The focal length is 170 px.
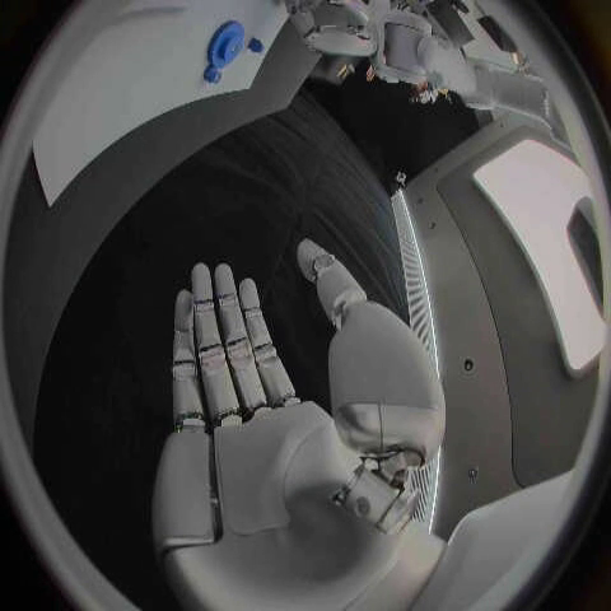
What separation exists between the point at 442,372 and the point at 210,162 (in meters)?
1.867

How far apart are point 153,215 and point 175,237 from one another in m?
0.110

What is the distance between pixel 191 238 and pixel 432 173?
9.617 ft

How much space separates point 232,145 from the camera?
702mm

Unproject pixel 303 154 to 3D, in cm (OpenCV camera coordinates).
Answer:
(2.0, -88.8, 107.8)

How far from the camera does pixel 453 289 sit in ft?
3.926

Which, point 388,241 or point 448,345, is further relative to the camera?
point 388,241

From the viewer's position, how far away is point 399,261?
1.646m

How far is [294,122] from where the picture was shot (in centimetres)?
118.9

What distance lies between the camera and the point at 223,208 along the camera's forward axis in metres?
0.583

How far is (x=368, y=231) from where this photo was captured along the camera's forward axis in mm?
1344

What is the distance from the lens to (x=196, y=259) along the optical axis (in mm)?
475

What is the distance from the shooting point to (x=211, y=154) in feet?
2.009

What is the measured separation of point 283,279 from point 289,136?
1013 millimetres

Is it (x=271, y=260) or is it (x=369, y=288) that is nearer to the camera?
(x=271, y=260)

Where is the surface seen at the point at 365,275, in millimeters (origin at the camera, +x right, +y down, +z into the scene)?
(433, -160, 1089)

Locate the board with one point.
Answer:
[115,116]

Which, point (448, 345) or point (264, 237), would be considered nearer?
point (264, 237)
